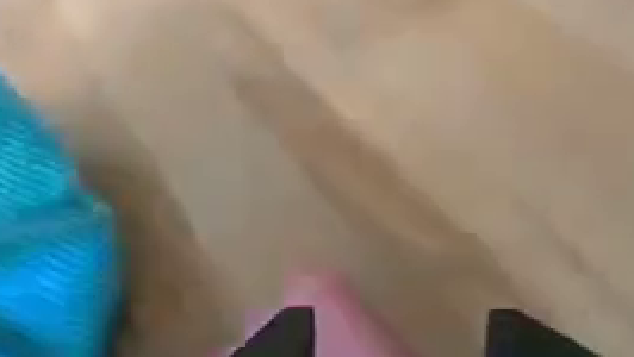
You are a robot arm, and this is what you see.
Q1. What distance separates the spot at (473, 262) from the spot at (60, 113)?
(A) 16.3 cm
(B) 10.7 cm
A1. A

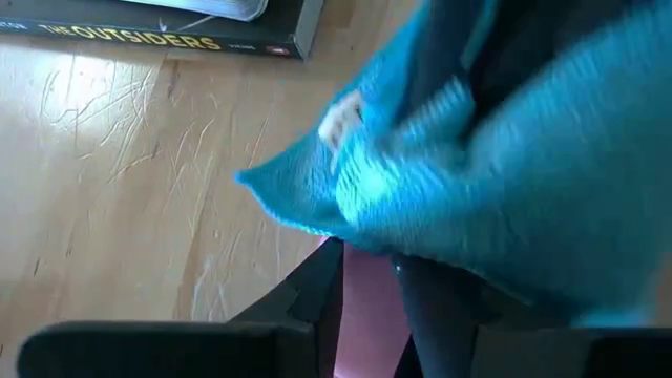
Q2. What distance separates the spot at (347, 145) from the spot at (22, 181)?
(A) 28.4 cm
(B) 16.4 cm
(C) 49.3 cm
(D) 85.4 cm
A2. B

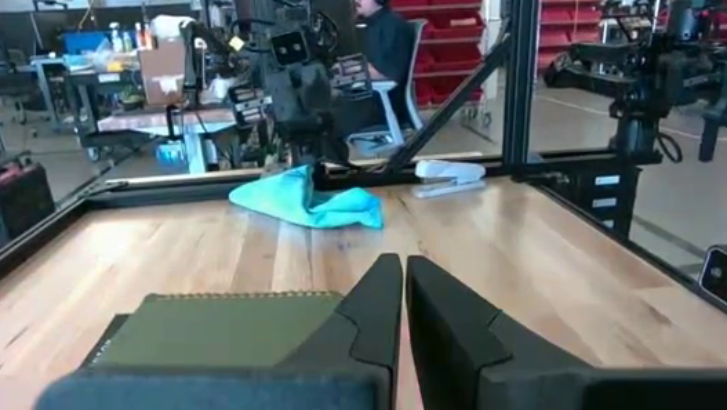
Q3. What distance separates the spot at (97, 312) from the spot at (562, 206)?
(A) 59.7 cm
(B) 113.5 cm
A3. A

